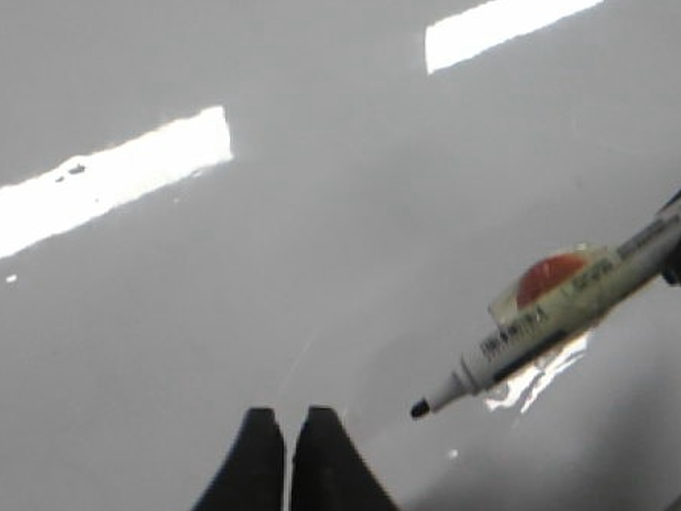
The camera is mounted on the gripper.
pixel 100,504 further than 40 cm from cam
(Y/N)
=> N
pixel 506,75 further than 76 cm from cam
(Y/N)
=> N
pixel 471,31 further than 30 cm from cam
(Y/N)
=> Y
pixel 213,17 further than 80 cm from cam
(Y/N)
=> N
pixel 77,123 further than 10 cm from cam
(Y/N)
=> Y
